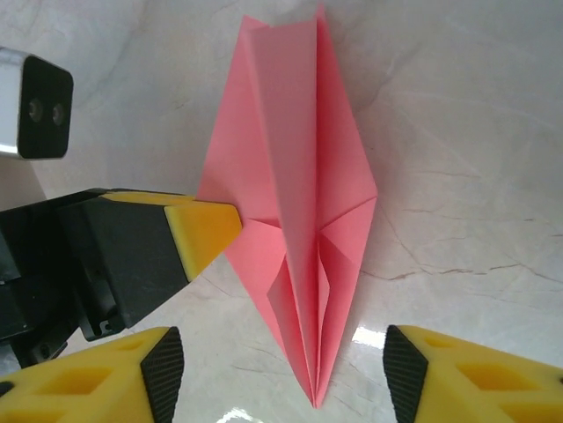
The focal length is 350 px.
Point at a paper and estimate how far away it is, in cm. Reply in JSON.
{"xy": [286, 160], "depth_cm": 13.8}
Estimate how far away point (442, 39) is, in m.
0.137
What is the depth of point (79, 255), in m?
0.150
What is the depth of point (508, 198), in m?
0.131
